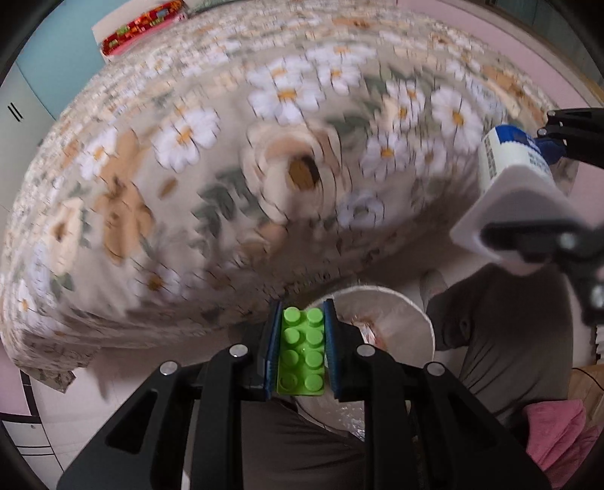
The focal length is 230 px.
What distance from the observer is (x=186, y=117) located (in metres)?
0.173

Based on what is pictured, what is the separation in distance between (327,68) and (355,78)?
0.108ft

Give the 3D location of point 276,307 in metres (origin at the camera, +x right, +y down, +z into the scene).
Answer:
(-0.014, 0.028, 0.110)

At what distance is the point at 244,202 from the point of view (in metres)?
0.173

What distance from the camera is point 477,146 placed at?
18.1 cm

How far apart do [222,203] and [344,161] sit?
103mm

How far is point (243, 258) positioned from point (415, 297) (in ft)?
1.895

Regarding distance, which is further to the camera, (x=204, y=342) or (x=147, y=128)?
(x=204, y=342)

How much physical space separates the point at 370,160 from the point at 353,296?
0.254 metres

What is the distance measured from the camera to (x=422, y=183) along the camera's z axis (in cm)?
20.1

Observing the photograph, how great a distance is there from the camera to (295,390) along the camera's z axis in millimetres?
88

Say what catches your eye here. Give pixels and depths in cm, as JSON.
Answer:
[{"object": "round white bin", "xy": [392, 301], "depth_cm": 37.5}, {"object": "green toy brick", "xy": [301, 349], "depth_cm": 9.8}]

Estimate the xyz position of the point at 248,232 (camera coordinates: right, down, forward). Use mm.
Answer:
(-46, -15, 184)

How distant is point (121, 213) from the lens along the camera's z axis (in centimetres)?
16.2

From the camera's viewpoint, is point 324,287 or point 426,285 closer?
point 324,287

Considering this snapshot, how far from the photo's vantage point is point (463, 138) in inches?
7.00

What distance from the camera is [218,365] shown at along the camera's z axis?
0.069 metres

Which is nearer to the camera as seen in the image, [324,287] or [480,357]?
[480,357]
